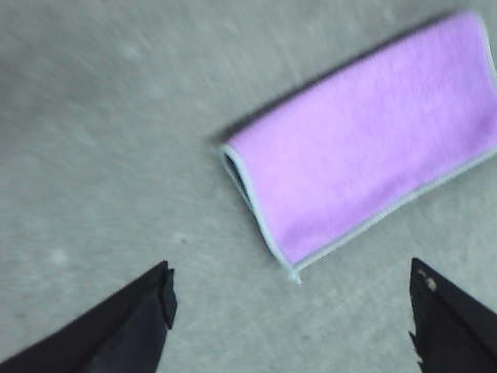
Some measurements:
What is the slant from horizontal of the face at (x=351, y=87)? 4 degrees
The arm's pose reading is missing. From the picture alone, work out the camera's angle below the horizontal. 75 degrees
